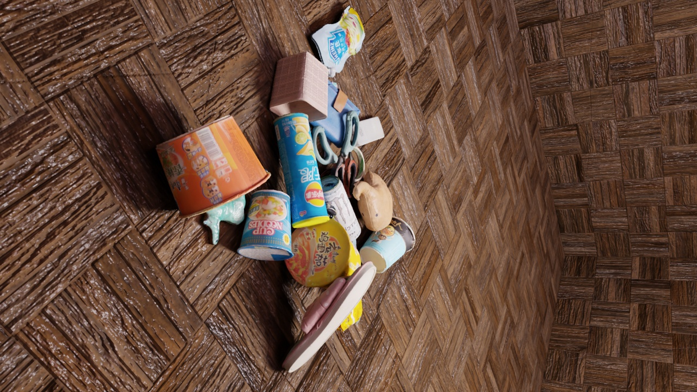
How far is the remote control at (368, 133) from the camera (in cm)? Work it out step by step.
Edge pixels: (355, 145), (384, 135)
Real span across the view: about 7.8 cm
Span in the image = sqrt((384 - 355)^2 + (145 - 135)^2) = 31 px
Focal length: about 500 px
Distance = focal length * real span / span in the image = 500 * 7.8 / 31 = 125.8 cm
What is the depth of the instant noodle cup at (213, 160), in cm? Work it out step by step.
Edge pixels: (169, 186), (253, 151)
Real span across the view: about 13.8 cm
Span in the image = sqrt((253 - 169)^2 + (186 - 151)^2) = 91 px
Distance = focal length * real span / span in the image = 500 * 13.8 / 91 = 75.8 cm
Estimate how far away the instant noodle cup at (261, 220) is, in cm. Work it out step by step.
Edge pixels: (265, 189), (265, 260)
Real span across the view: about 12.6 cm
Span in the image = 260 - 189 = 71 px
Distance = focal length * real span / span in the image = 500 * 12.6 / 71 = 88.7 cm
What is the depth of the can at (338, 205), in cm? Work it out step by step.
Edge pixels: (326, 176), (355, 244)
Real span across the view: about 15.6 cm
Span in the image = sqrt((355 - 326)^2 + (244 - 176)^2) = 74 px
Distance = focal length * real span / span in the image = 500 * 15.6 / 74 = 105.4 cm
